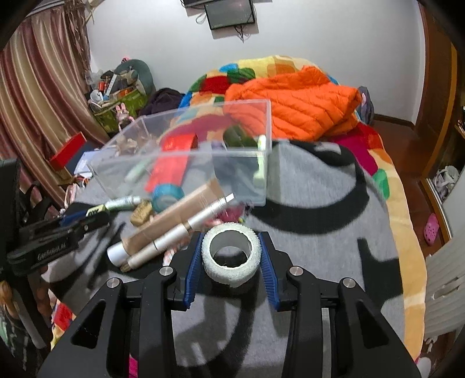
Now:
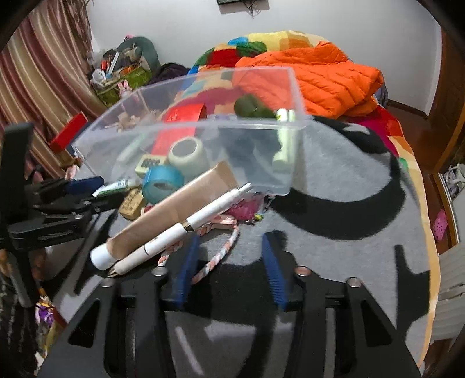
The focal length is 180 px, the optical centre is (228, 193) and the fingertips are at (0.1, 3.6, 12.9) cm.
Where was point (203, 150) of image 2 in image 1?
[197, 172]
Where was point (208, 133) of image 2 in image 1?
[199, 160]
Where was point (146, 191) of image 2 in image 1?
[154, 203]
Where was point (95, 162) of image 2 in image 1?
[103, 181]
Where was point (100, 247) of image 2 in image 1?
[116, 246]
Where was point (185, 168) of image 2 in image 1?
[183, 185]
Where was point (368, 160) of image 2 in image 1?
[335, 173]
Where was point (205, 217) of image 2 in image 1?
[201, 220]
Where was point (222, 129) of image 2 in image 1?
[211, 156]
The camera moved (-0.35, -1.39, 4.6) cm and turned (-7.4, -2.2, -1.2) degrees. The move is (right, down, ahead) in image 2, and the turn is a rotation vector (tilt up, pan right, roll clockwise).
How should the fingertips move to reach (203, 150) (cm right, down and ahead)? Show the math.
Match in image 1: (197, 172)
Lens distortion: small
With the camera's turn undone = (197, 172) rotated by (7.4, 2.2, 1.2) degrees = (204, 148)
Parallax in y = 148 − 150 = -2 px, too small to triangulate
Estimated depth ≈ 12.9 cm
Right of the camera = (x − centre x) × depth / focal length = (203 − 228) × 12.9 / 180 = -1.8 cm
Down from the camera = (y − centre y) × depth / focal length = (150 − 193) × 12.9 / 180 = -3.1 cm
From the fingertips = (right, down, depth) − fingertips = (-1.8, -3.1, 12.9) − (0.1, 3.6, 12.9) = (-1.9, -6.7, 0.0) cm
Is that point where the fingertips would close? no
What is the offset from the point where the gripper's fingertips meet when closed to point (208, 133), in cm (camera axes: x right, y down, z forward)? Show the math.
Match in image 1: (199, 160)
Lens distortion: small
With the camera's turn undone = (199, 160) rotated by (7.4, 2.2, 1.2) degrees = (206, 135)
Parallax in x = 206 − 208 = -2 px, too small to triangulate
Estimated depth ≈ 11.5 cm
Right of the camera = (x − centre x) × depth / focal length = (208 − 228) × 11.5 / 180 = -1.3 cm
Down from the camera = (y − centre y) × depth / focal length = (133 − 193) × 11.5 / 180 = -3.8 cm
From the fingertips = (right, down, depth) − fingertips = (-1.3, -3.8, 11.5) − (0.1, 3.6, 12.9) = (-1.4, -7.4, -1.4) cm
Is that point where the fingertips would close? no
